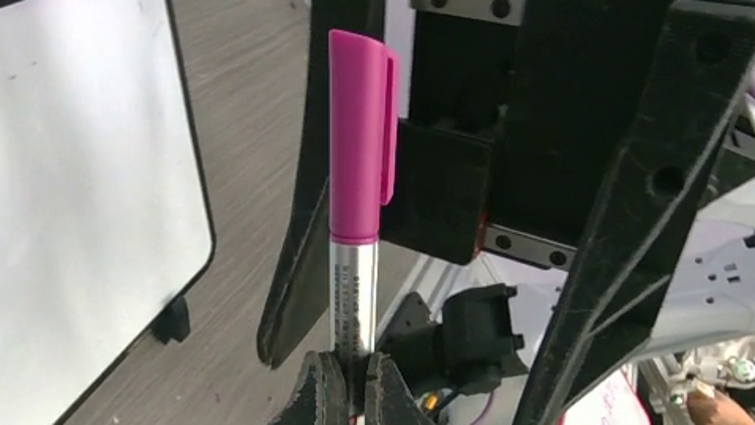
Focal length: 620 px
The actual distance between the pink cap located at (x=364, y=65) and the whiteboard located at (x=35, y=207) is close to 22.9 centimetres.
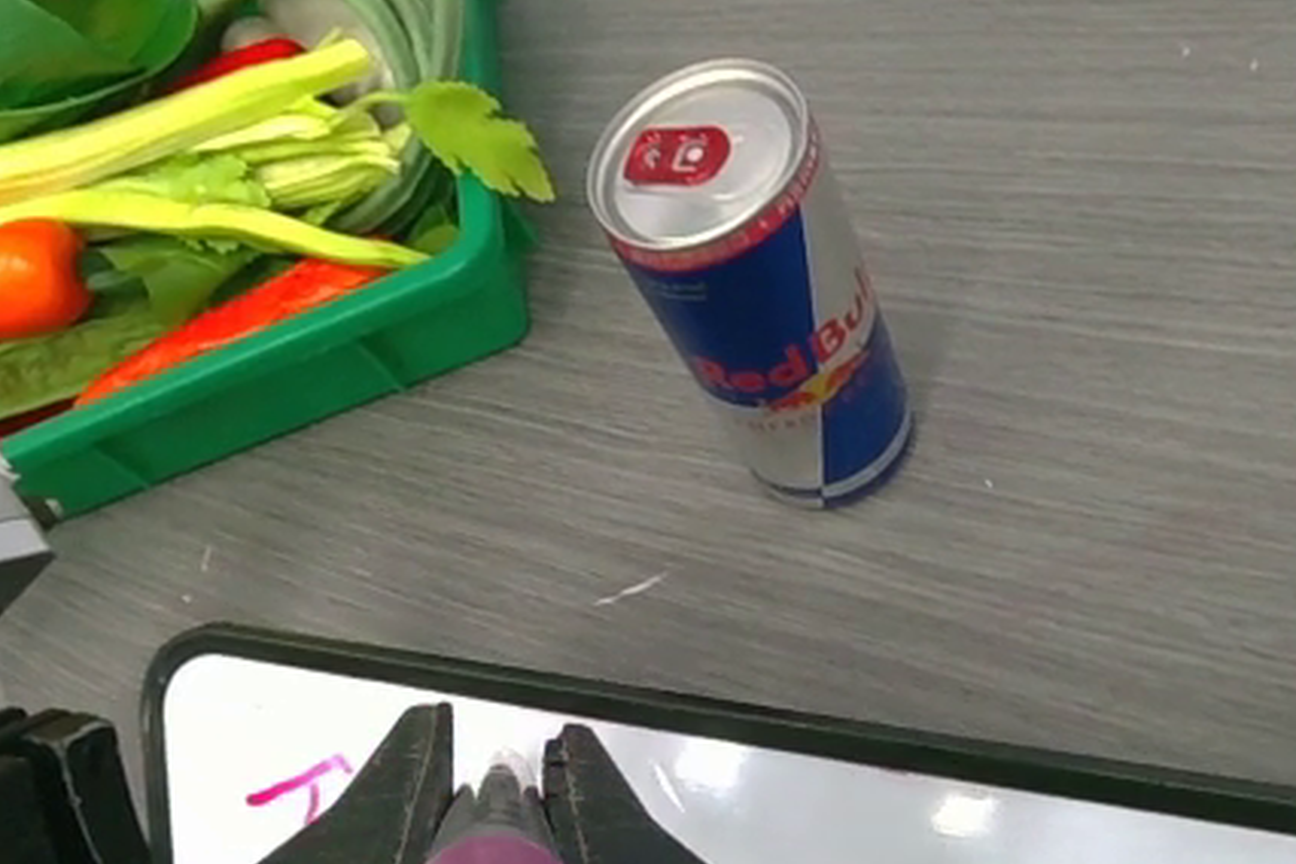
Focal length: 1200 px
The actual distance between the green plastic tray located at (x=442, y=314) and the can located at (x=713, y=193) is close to 16.9 centimetres.
